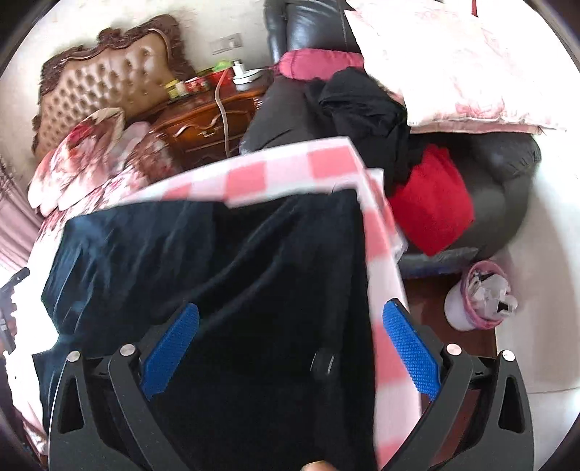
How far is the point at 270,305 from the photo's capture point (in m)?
0.170

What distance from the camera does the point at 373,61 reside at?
0.459 m

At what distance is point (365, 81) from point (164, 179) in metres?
0.964

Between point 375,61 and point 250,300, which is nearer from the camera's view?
point 250,300

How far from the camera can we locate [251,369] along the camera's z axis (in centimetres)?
15.7

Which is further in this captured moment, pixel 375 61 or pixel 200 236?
pixel 375 61

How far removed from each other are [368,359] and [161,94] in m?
1.490

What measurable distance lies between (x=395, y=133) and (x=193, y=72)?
1188mm

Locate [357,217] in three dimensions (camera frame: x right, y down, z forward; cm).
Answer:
(5.0, -1.8, 16.5)

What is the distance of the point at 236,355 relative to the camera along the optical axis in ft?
0.529

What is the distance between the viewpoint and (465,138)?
47.7cm

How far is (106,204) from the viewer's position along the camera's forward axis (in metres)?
0.761

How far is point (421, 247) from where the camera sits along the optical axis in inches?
18.39

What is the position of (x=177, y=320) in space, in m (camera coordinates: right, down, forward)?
(-0.052, 0.036, 0.087)

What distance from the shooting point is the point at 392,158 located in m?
0.413

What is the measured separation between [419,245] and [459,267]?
0.385 metres

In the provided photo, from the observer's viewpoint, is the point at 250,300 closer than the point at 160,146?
Yes

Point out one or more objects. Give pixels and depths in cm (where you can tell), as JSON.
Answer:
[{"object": "pants", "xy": [218, 268], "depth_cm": 20.1}, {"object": "dark button", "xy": [322, 361], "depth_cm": 14.6}, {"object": "black leather sofa", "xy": [507, 174]}, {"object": "checked cloth", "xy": [384, 275], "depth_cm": 19.2}, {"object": "small bin", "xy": [478, 297], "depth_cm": 53.8}, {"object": "red garment", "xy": [434, 203], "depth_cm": 38.6}]
